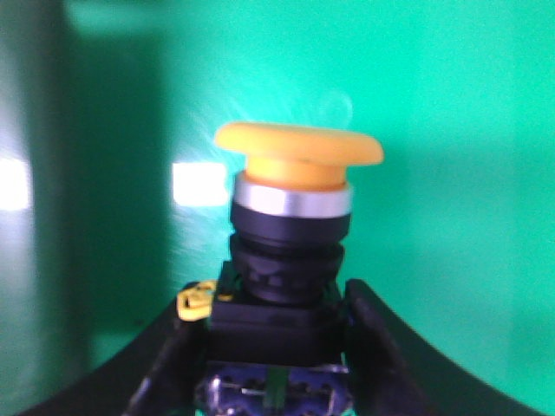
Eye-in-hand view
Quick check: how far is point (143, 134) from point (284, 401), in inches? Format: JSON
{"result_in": 4.8}

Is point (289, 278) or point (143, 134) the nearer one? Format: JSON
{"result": "point (289, 278)"}

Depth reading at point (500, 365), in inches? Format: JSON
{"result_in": 7.1}

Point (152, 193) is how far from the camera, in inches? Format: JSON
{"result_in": 7.0}

